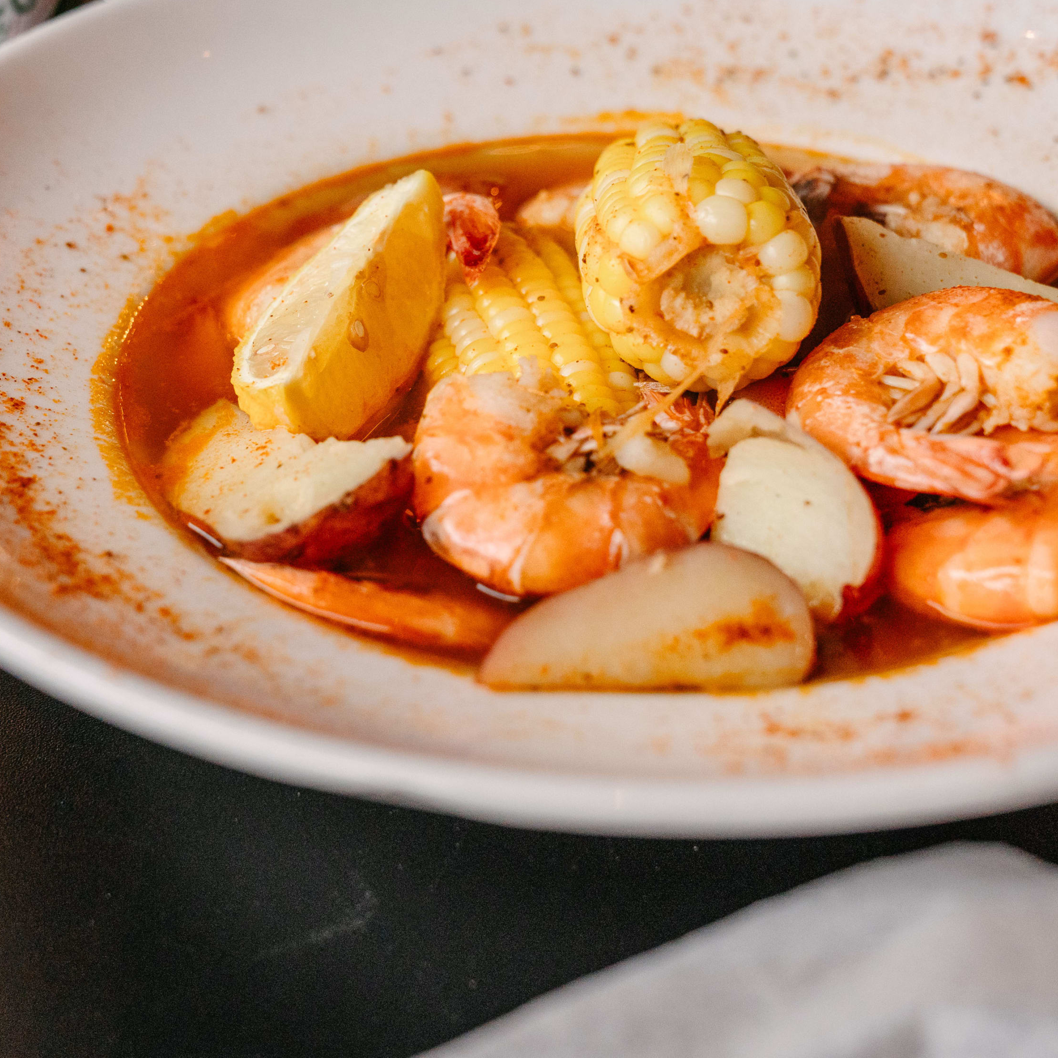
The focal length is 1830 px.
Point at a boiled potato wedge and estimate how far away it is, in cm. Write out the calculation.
Position in the image: (662, 628)
Endpoints: (491, 650), (808, 610)
Span in the image = sqrt((808 - 491)^2 + (650 - 610)^2) = 320 px
Real span ≈ 5.0 cm
Distance = focal length * real span / span in the image = 1830 * 5.0 / 320 = 28.6 cm
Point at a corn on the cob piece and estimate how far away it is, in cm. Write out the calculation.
Position in the image: (699, 258)
Endpoints: (640, 130), (753, 378)
Span in the image = sqrt((753 - 640)^2 + (378 - 130)^2) = 273 px
Real span ≈ 5.1 cm
Distance = focal length * real span / span in the image = 1830 * 5.1 / 273 = 34.2 cm
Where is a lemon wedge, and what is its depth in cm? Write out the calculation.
Position in the image: (350, 319)
Endpoints: (270, 427), (438, 186)
Span in the image = sqrt((438 - 270)^2 + (427 - 186)^2) = 294 px
Real span ≈ 5.6 cm
Distance = focal length * real span / span in the image = 1830 * 5.6 / 294 = 34.9 cm
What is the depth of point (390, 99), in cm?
43.2
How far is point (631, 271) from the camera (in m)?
0.340
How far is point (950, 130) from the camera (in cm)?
42.7
